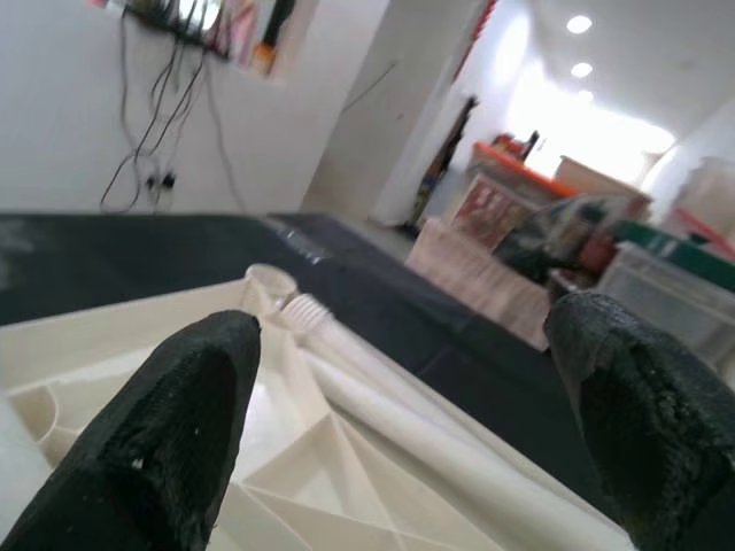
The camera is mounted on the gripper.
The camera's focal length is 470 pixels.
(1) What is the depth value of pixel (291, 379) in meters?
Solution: I'd say 0.349 m.
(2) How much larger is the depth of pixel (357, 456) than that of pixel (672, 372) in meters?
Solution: I'd say 0.242 m.
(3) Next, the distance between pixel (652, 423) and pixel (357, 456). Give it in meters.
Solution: Estimated: 0.267 m.
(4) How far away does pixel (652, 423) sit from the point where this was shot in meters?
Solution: It's about 0.068 m away.
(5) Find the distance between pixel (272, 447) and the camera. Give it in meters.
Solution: It's about 0.291 m away.
